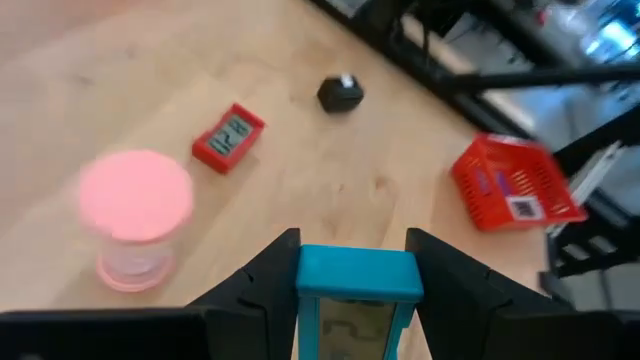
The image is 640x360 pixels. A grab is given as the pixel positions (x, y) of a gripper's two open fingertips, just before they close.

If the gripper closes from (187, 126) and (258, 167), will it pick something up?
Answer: Yes

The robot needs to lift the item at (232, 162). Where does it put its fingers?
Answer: [[202, 122], [256, 159]]

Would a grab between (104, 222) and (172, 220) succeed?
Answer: No

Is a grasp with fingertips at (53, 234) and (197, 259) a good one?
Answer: Yes

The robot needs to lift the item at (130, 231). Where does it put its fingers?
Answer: [[57, 224], [207, 219]]

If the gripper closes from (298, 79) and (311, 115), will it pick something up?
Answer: No

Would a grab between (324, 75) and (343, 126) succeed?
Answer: Yes

